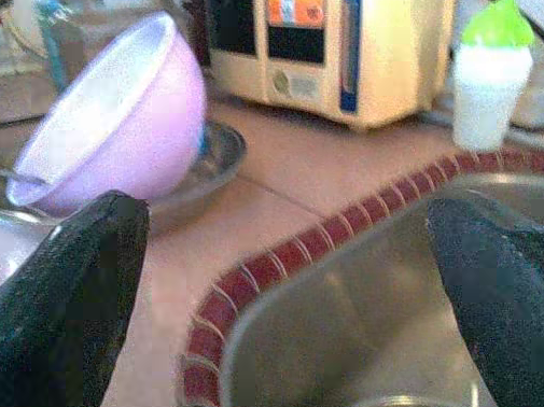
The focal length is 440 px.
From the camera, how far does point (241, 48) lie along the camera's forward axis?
1.382 ft

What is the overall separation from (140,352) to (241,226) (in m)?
0.10

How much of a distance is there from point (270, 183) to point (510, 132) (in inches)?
8.21

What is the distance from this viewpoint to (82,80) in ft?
0.99

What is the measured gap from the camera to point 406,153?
354 millimetres

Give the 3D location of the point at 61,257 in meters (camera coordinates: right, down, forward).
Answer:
(-0.033, 0.009, 0.067)

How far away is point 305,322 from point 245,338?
0.183ft

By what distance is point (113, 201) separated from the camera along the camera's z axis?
8.5 centimetres

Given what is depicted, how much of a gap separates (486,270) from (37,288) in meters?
0.07

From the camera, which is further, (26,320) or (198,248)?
(198,248)

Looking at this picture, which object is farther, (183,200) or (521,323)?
(183,200)

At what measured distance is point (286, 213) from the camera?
0.28 meters

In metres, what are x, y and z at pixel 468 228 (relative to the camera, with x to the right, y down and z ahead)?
(0.037, 0.005, 0.084)

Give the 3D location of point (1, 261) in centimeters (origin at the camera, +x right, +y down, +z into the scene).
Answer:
(-15.2, 3.2, 23.7)

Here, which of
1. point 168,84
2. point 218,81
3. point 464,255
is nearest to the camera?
point 464,255

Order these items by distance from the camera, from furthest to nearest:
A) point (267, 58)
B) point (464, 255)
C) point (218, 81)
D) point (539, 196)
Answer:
point (218, 81) > point (267, 58) > point (539, 196) > point (464, 255)

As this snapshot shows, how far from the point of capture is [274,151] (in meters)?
0.36

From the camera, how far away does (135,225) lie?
3.42 inches

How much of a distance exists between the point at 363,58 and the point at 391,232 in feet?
0.45

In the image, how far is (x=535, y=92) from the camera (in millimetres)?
381

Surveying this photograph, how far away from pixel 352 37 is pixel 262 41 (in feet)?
0.33

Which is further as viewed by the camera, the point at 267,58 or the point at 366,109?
the point at 267,58

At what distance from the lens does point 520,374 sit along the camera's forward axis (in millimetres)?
72
